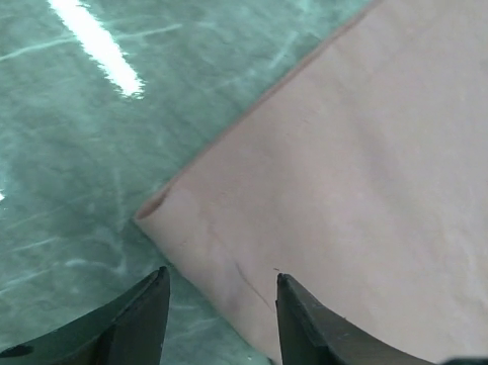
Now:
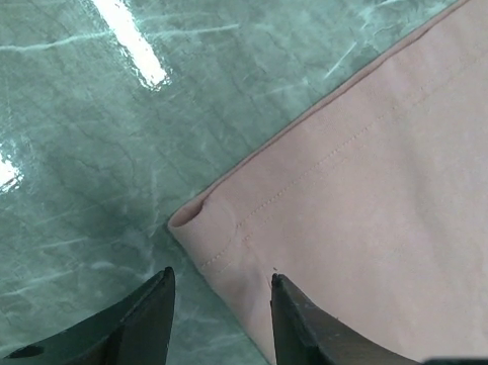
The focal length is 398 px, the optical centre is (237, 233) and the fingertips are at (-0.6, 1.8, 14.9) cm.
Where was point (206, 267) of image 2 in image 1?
[174, 255]
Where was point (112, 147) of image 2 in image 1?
[73, 149]
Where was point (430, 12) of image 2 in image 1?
out of view
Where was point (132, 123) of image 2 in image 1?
[89, 125]
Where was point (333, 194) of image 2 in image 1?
[291, 177]
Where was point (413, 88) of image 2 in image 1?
[356, 70]
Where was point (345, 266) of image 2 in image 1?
[310, 245]
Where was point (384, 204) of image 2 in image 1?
[340, 183]
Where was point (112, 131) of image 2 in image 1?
[71, 135]
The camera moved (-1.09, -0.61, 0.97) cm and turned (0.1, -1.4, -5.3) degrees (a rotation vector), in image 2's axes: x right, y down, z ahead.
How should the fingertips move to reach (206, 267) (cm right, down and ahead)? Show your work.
Same point in image 1: (174, 255)
Lens distortion: small
Corrected for the turn = (174, 255) rotated by (-0.1, 1.4, 5.3) degrees = (182, 250)
Shift in x = 182 - 206 = -24 px
Pixels from centre = 182 - 237 = -55 px
Depth = (focal length * move right - pixels from centre * move ahead) / shift = (398 * (-1.09) - (-55) * 0.97) / (-24) = (-433.82 - (-53.35)) / (-24) = -380.47 / (-24) = 15.9 cm
Right of the camera = (x - centre x) * depth / focal length = (206 - 237) * 15.9 / 398 = -1.2 cm
Down from the camera = (y - centre y) * depth / focal length = (267 - 233) * 15.9 / 398 = 1.4 cm
From the fingertips = (right, down, depth) - fingertips = (-1.2, 1.4, 15.9) - (-0.6, 1.8, 14.9) = (-0.6, -0.4, 1.0) cm
Between the fingers? maybe
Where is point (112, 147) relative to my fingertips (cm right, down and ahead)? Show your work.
Same point in image 1: (73, 149)
Lens distortion: small, but the point shifts too little to triangulate reliably
Estimated depth: about 14.2 cm
Right of the camera = (x - centre x) * depth / focal length = (112 - 237) * 14.2 / 398 = -4.5 cm
Down from the camera = (y - centre y) * depth / focal length = (147 - 233) * 14.2 / 398 = -3.1 cm
From the fingertips = (right, down, depth) - fingertips = (-4.5, -3.1, 14.2) - (-0.6, 1.8, 14.9) = (-3.9, -4.9, -0.7) cm
Between the fingers? no
